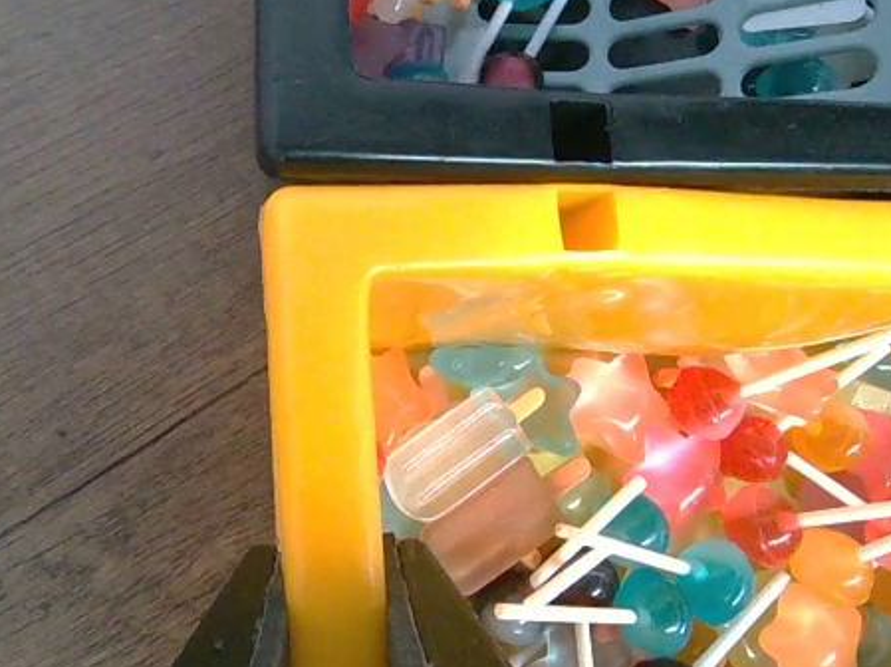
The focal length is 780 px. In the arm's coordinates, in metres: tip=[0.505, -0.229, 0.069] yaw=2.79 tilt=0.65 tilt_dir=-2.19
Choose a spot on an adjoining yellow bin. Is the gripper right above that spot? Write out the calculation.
Adjoining yellow bin: pixel (612, 268)
Where the gripper would land: (340, 587)
Offset right in the image ≈ 0.026 m
Offset up in the image ≈ 0.036 m
Image right, in the arm's axes = (cos(yaw), sin(yaw)) = (cos(2.79), sin(2.79)) = (-0.939, 0.344)
Image up, in the arm's axes = (-sin(yaw), cos(yaw)) = (-0.344, -0.939)
Move = offset right × image right + offset up × image up = 0.026 × (-0.939, 0.344) + 0.036 × (-0.344, -0.939) = (-0.037, -0.025) m
New position = tip + move = (0.505, -0.229) + (-0.037, -0.025) = (0.468, -0.254) m
Length of the move = √((-0.037)² + (-0.025)²) = 0.045 m
Lined up (within 0.02 m)? 0.045 ≥ 0.02, so no
